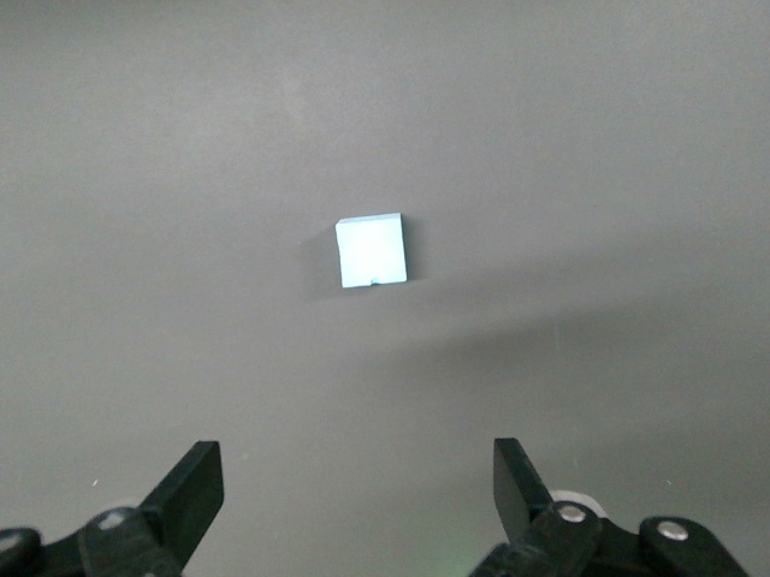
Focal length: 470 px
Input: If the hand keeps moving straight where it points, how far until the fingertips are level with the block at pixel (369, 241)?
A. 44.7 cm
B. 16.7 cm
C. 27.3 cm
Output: C
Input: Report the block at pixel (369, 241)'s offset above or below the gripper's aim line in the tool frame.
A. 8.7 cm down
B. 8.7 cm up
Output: B
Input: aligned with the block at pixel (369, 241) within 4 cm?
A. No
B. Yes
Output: A
